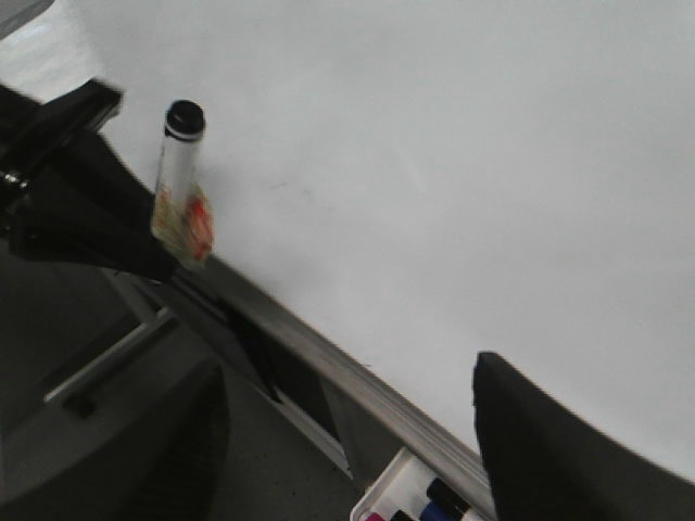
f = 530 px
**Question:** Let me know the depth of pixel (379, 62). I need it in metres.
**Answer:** It's 0.305 metres away.

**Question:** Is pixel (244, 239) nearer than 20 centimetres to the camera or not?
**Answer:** no

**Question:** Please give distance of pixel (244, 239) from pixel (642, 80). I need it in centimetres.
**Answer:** About 23.7 centimetres, straight-line.

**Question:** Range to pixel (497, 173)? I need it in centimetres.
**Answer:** The depth is 26.0 centimetres.

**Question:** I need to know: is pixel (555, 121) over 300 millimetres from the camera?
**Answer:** no

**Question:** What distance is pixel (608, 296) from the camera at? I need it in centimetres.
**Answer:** Around 22.8 centimetres.

